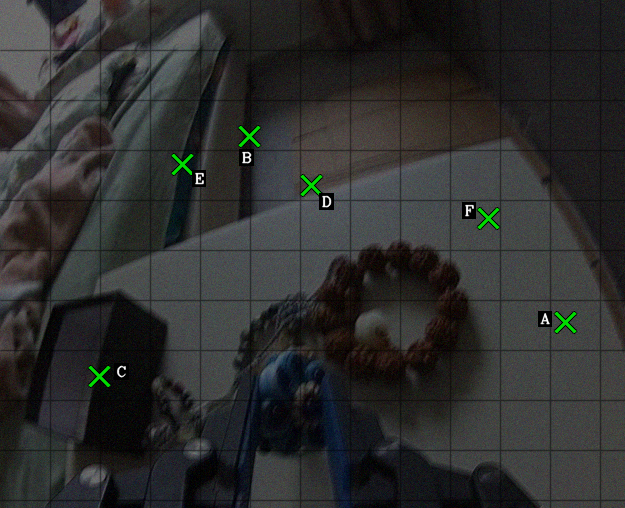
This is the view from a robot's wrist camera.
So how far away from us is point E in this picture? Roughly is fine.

About 68 centimeters

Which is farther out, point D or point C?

Point D

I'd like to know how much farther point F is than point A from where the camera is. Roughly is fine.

About 6 centimeters

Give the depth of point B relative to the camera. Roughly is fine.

About 126 centimeters

